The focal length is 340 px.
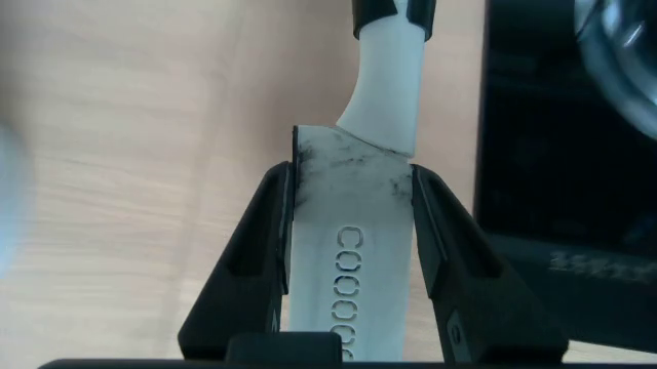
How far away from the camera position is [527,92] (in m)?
0.25

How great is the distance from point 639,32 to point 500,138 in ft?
0.41

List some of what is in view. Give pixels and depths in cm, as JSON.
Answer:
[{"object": "blade", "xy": [349, 195], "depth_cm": 13.8}]

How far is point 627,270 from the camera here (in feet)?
0.73

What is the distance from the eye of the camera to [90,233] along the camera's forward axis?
0.734ft

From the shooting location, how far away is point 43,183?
0.23 metres

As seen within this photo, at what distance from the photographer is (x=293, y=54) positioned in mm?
255

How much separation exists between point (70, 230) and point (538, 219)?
1.043ft

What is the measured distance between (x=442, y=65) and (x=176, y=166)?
0.21 m

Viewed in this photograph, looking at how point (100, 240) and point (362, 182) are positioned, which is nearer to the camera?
point (362, 182)

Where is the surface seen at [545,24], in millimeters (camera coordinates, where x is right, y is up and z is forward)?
(170, 122, 255)

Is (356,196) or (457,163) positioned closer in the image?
(356,196)

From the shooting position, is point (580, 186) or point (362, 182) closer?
point (362, 182)

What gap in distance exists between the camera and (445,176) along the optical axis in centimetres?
23.3

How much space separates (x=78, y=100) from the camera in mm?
245

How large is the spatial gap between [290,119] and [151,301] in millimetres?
153

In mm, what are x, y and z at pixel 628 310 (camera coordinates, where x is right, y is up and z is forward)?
(200, -84, 218)

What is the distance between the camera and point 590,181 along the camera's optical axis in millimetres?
233
